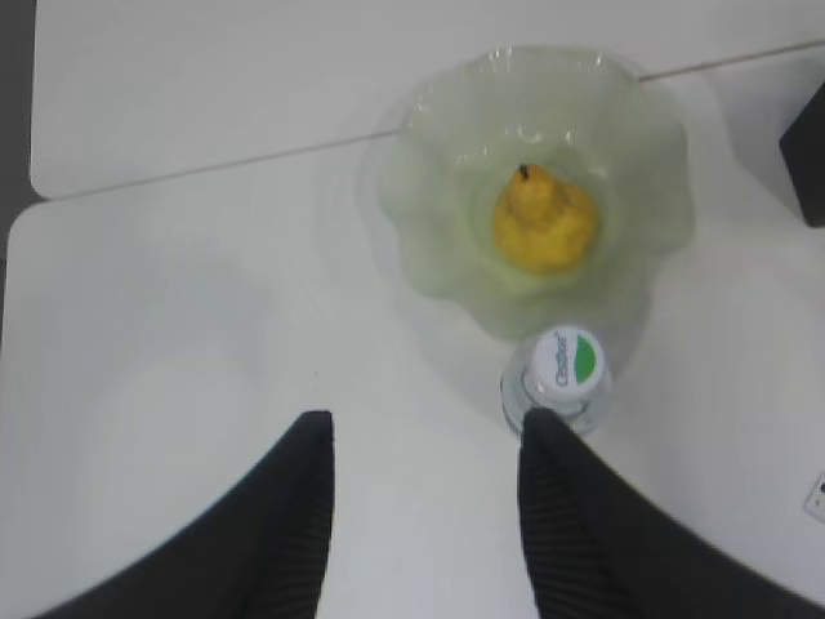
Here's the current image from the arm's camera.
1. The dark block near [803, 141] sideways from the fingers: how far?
269mm to the right
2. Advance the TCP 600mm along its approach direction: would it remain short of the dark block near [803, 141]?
no
